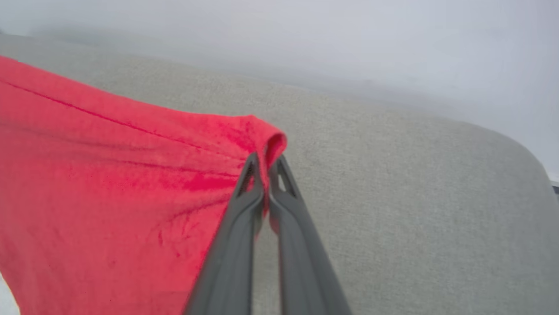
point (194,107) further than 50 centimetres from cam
no
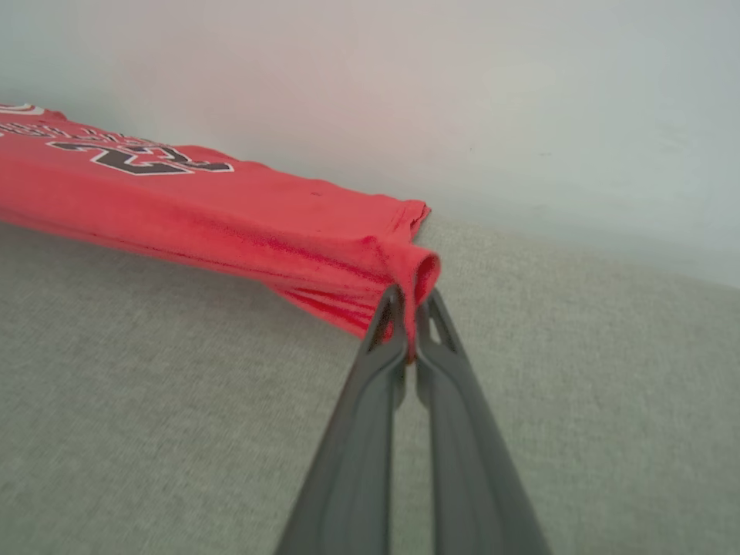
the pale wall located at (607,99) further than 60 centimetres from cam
no
